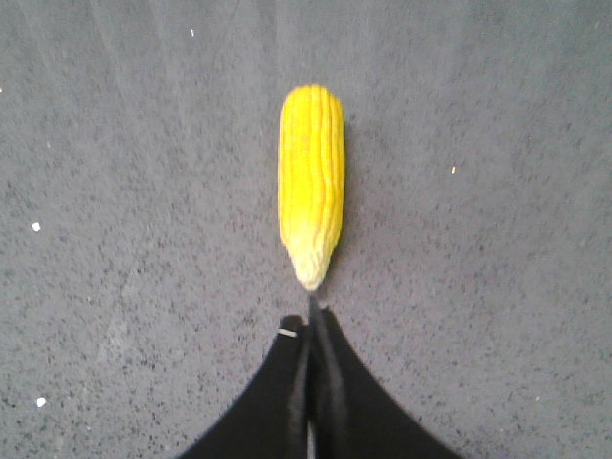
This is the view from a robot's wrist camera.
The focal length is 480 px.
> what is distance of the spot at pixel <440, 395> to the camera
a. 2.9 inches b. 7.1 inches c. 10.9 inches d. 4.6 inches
c
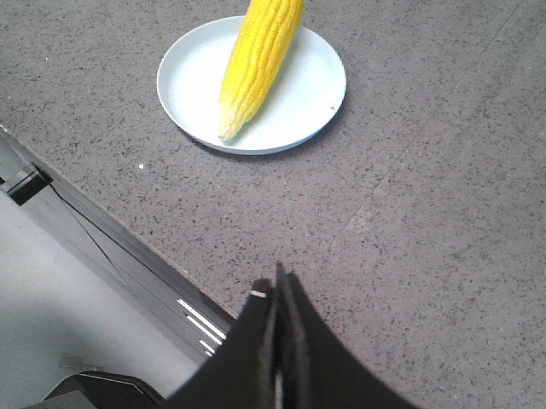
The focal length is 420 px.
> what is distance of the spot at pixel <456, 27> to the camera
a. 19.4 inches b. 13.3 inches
a
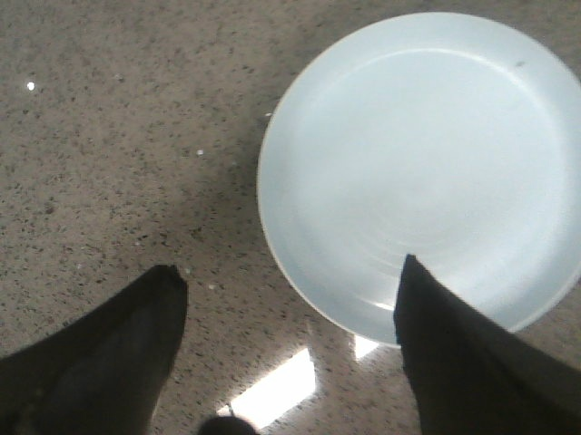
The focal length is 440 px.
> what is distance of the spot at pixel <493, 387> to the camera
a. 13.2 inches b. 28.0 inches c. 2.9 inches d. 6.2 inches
c
